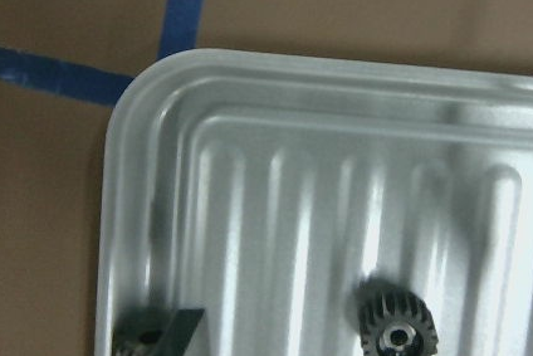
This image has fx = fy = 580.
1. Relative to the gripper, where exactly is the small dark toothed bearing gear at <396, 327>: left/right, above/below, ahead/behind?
Right 4 millimetres / down 5 millimetres / forward 4 millimetres
